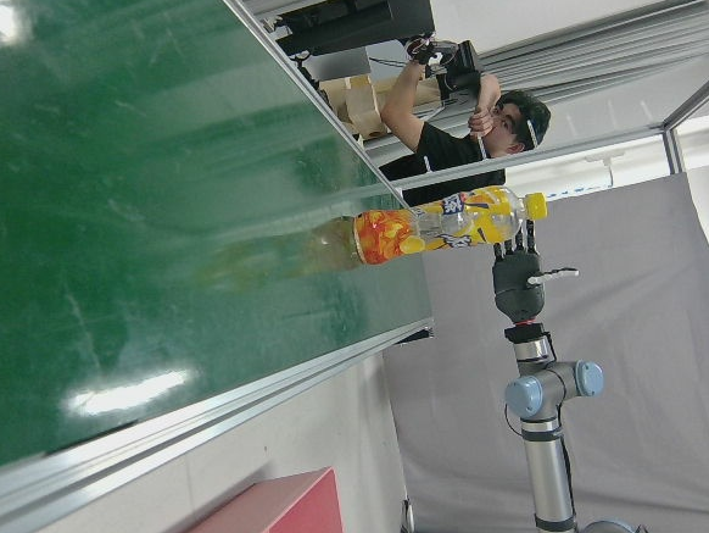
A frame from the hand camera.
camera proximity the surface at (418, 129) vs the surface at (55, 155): the surface at (55, 155)
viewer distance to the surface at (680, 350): 59.4 inches
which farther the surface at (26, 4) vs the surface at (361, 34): the surface at (361, 34)
